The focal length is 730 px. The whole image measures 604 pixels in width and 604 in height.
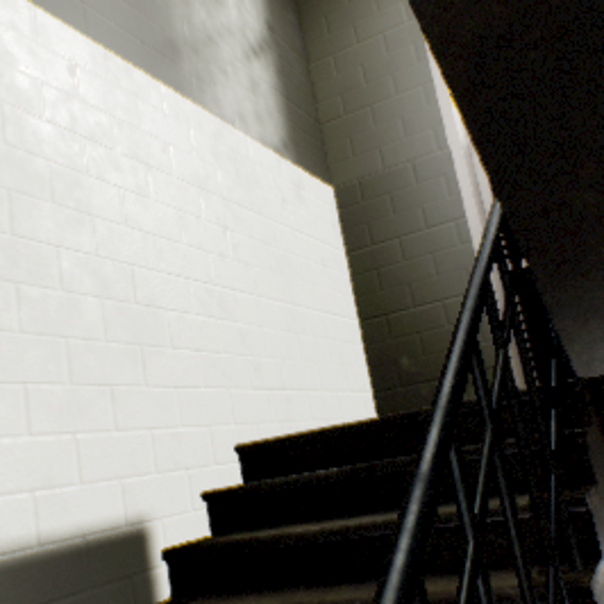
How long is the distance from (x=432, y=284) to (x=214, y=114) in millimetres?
1862

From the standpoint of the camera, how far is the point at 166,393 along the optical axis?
2.94m

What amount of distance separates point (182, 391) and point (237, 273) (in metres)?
0.86

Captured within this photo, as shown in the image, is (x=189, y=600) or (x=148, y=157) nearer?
(x=189, y=600)

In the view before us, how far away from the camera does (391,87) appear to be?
5.15m

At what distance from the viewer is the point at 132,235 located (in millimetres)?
3003

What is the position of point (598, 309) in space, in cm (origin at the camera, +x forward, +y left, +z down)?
(230, -93, 2)

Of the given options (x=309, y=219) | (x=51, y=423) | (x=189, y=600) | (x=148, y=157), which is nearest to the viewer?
(x=51, y=423)

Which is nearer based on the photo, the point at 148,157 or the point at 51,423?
the point at 51,423

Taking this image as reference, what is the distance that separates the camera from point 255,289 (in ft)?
12.6

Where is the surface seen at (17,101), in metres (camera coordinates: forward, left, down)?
(2.59, 1.03, -0.72)

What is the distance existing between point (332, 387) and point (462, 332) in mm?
2993

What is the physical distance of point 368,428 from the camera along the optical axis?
9.85 feet

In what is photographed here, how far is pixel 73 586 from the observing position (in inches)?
89.6

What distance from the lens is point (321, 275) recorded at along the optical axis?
15.3 feet

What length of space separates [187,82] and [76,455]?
6.93 feet

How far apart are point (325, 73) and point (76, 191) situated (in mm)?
3126

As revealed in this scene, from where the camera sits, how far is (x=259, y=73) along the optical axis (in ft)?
15.1

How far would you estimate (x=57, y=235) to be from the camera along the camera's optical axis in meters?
2.61

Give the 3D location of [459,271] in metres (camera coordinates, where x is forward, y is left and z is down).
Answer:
(4.77, -1.03, -0.20)

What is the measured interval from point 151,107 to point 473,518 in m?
2.71

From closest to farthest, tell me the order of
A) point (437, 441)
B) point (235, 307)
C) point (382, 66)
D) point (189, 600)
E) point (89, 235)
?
point (437, 441) < point (189, 600) < point (89, 235) < point (235, 307) < point (382, 66)

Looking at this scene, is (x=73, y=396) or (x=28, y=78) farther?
(x=28, y=78)
